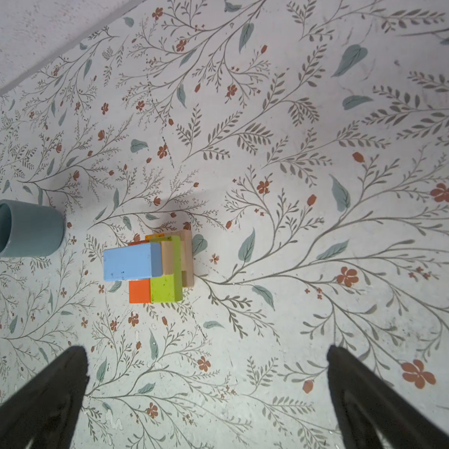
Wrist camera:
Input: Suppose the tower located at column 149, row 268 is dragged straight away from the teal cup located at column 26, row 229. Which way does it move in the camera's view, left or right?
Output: right
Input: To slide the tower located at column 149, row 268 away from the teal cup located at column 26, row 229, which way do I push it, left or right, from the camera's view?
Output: right
